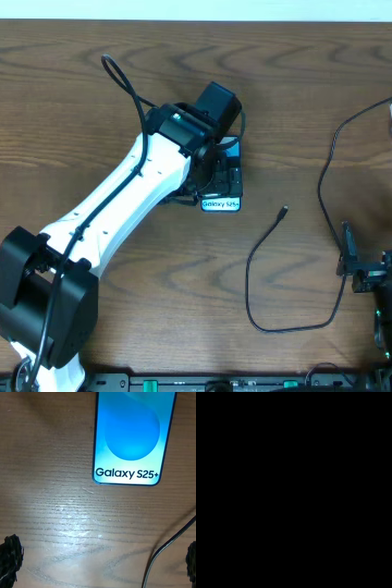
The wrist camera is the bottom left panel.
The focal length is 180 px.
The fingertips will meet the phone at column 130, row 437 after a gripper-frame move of 3 cm right, 4 cm up and 11 cm forward.
